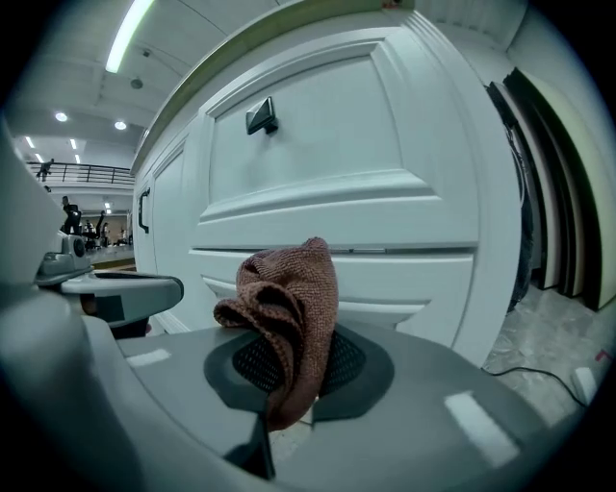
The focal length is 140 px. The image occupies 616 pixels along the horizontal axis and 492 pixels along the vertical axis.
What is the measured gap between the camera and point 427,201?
0.236 ft

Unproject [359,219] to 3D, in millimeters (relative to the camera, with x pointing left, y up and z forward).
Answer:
(-33, 14, 89)

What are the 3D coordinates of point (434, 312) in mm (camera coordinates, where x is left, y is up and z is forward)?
(-88, -49, 75)

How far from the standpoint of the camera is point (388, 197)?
0.266ft

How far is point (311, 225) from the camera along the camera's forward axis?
101 mm

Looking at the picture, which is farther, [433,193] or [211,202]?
[211,202]

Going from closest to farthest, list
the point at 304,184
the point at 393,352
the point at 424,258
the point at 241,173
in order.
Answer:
the point at 393,352, the point at 424,258, the point at 304,184, the point at 241,173

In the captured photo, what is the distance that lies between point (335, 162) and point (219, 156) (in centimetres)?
13.7

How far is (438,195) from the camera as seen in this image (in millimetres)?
69

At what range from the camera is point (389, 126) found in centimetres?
7.7

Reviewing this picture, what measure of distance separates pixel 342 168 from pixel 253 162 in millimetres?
84

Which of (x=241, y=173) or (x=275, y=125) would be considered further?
(x=241, y=173)

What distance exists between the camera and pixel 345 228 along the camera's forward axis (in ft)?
0.304

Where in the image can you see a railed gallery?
[86,174]

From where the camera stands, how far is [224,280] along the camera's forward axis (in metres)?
0.142

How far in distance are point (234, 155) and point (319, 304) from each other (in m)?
0.162

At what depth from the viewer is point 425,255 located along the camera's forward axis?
77mm

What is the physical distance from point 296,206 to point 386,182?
0.207 feet
